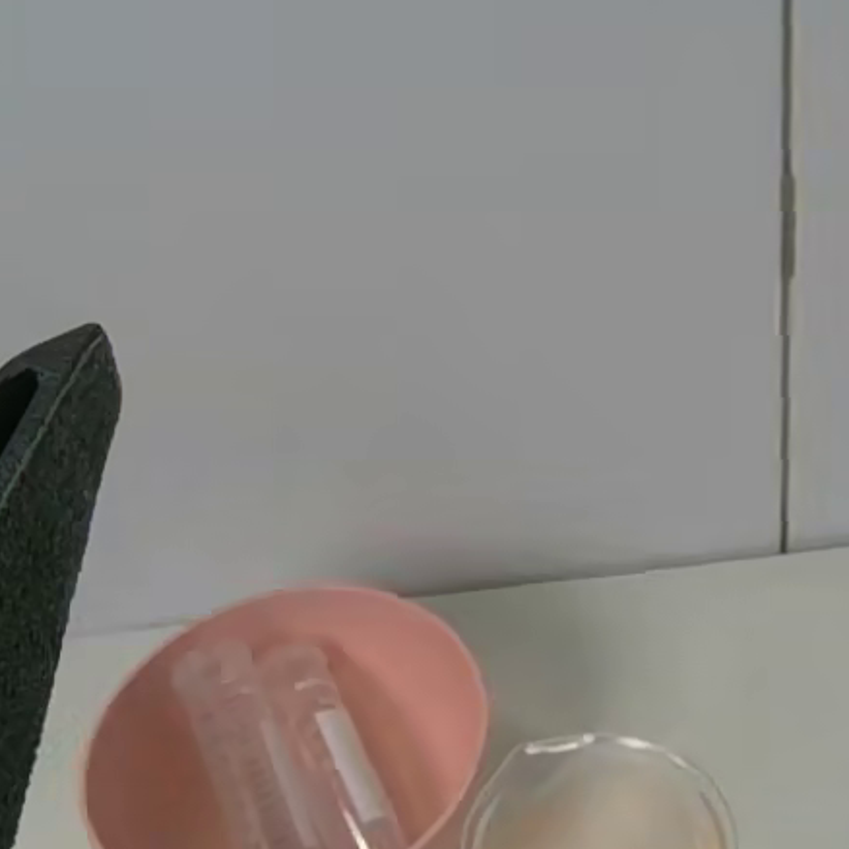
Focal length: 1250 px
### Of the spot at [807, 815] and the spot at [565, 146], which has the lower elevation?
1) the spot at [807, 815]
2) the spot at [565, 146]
1

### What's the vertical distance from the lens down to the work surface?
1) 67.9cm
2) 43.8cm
2

